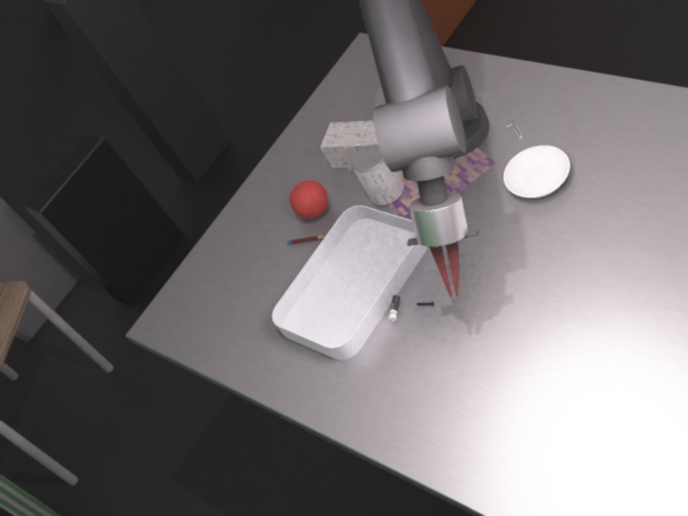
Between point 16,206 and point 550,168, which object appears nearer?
point 550,168

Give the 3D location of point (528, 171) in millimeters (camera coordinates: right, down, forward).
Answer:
(355, -166, 1922)

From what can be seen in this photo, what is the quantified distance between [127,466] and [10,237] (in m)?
0.866

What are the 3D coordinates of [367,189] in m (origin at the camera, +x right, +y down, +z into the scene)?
(0.047, -0.136, 1.991)

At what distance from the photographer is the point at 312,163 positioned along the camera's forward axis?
2.180 metres

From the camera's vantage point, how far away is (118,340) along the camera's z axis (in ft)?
10.558

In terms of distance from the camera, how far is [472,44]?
3.413 m

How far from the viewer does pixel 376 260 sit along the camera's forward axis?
193.9cm

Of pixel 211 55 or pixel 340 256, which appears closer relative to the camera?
pixel 340 256

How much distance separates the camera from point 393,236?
6.426ft

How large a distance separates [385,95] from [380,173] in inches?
15.27

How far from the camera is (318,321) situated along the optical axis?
1903 millimetres

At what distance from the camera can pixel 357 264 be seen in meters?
1.951

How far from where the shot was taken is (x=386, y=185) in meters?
1.974

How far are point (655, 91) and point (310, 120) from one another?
29.87 inches

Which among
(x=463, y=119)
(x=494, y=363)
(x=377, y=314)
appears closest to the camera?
(x=494, y=363)

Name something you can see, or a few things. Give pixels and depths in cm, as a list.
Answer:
- battery [394,308]: 183.7 cm
- can [377,175]: 194.9 cm

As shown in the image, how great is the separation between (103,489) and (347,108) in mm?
1378
